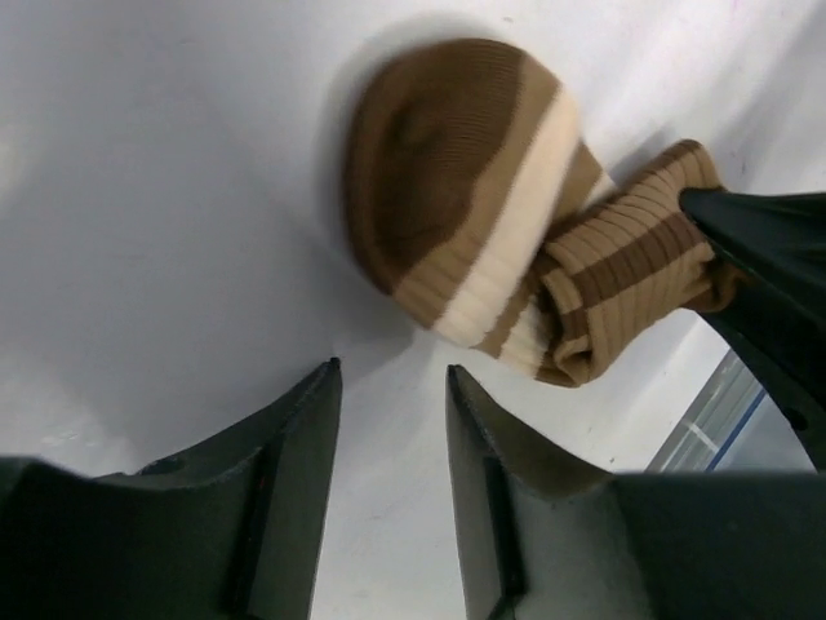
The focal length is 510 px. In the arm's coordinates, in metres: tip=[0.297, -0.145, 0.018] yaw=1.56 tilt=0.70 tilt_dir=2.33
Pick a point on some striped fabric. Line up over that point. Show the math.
Striped fabric: at (474, 177)
Going straight down, the gripper lands at: (373, 356)
Offset right in the image ≈ 0.021 m
Offset up in the image ≈ 0.055 m
Image right, in the arm's axes = (cos(yaw), sin(yaw)) = (cos(1.56), sin(1.56)) = (0.011, 1.000)
Image up, in the arm's axes = (-sin(yaw), cos(yaw)) = (-1.000, 0.011)
Move = offset right × image right + offset up × image up = 0.021 × (0.011, 1.000) + 0.055 × (-1.000, 0.011) = (-0.055, 0.022) m
New position = tip + move = (0.297, -0.145) + (-0.055, 0.022) = (0.242, -0.123) m
Length of the move = √((-0.055)² + 0.022²) = 0.059 m
Lined up to begin with (within 0.02 m)? 0.059 ≥ 0.02, so no
